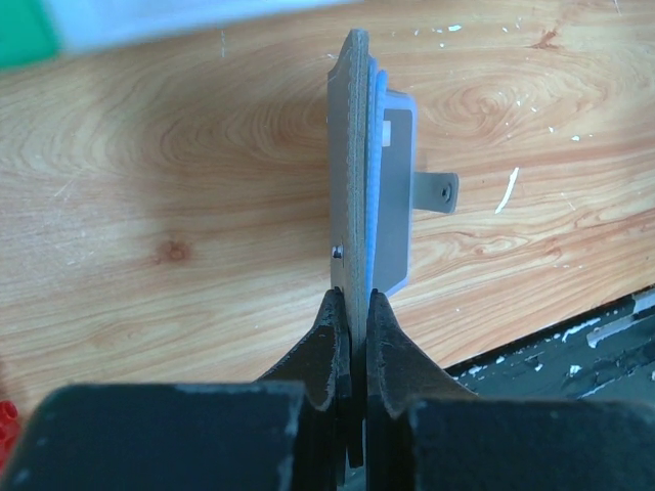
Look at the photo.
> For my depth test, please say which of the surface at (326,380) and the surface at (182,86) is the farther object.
the surface at (182,86)
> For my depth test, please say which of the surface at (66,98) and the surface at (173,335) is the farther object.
the surface at (173,335)
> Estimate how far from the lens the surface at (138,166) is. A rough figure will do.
about 204 mm
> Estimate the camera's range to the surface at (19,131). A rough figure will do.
about 187 mm
